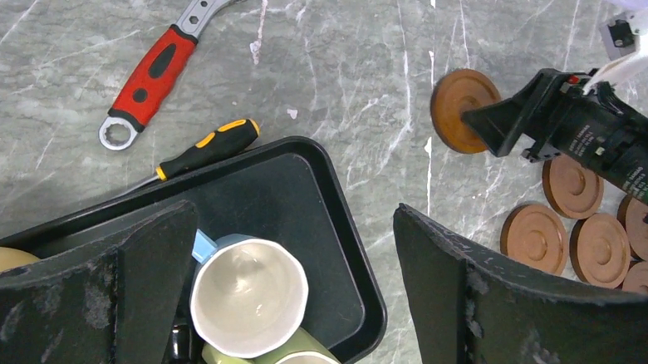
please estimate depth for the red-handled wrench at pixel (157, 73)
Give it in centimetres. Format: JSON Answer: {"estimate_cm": 33.9}
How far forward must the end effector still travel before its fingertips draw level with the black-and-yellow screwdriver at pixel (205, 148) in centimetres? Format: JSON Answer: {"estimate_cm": 14.5}
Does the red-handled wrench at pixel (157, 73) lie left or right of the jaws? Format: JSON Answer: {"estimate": "left"}
